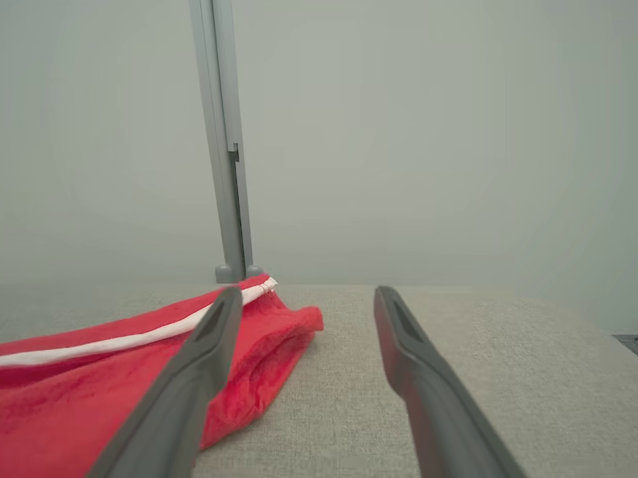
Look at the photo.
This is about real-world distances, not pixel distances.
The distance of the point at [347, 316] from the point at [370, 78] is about 451 millimetres.
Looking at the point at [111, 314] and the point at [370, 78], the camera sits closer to the point at [111, 314].
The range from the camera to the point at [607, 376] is 280 millimetres.
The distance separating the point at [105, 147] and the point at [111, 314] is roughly 454 millimetres.
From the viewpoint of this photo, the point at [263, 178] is 672 millimetres away.
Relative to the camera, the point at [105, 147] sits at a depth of 644 millimetres.
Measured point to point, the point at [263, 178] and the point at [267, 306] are 395 millimetres apart.
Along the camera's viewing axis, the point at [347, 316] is 348 millimetres out.
